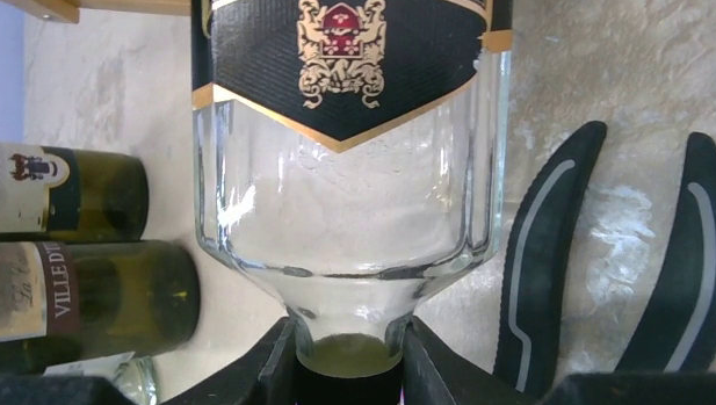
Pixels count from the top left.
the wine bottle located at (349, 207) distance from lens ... 0.093 m
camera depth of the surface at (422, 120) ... 0.091 m
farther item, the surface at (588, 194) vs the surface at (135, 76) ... the surface at (135, 76)
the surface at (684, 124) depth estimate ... 0.131 m
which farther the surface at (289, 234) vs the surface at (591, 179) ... the surface at (591, 179)
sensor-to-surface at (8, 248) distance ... 0.261 m
